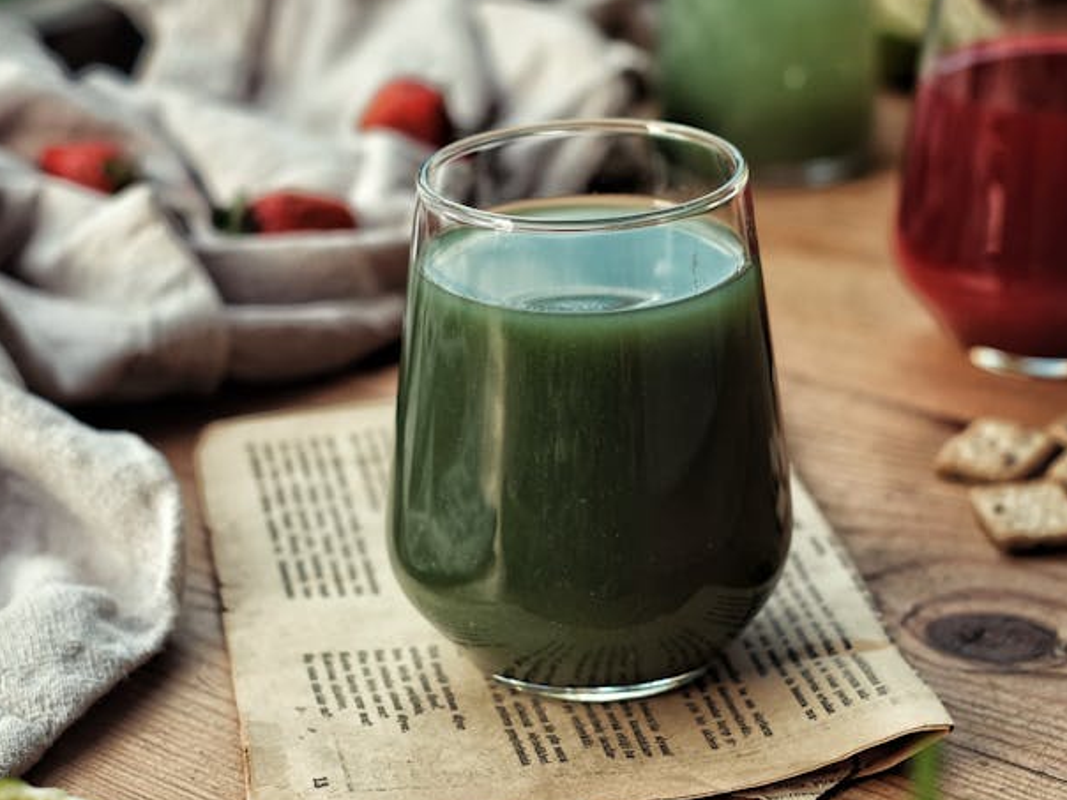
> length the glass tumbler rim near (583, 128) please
I'd guess 6.7 cm.
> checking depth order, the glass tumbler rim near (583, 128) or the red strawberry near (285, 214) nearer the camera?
The glass tumbler rim is closer to the camera.
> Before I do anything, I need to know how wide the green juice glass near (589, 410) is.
7.8 cm or so.
